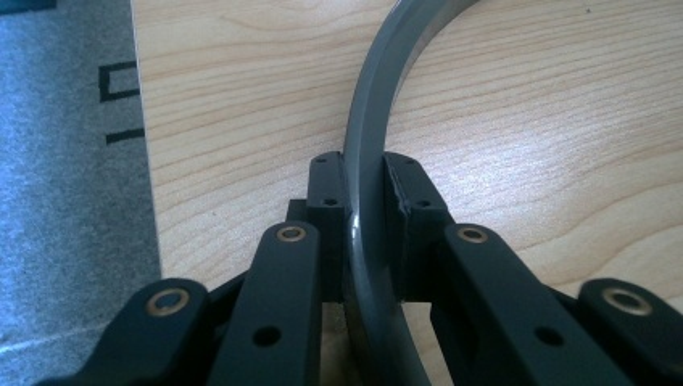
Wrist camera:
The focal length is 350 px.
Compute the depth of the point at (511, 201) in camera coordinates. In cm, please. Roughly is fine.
12 cm

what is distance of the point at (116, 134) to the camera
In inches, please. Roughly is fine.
31 in

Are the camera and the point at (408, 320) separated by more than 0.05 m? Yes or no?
yes

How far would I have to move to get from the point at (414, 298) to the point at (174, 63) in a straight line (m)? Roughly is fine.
0.12 m

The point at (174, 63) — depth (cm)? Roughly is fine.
13 cm

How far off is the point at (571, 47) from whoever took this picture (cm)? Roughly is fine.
14 cm

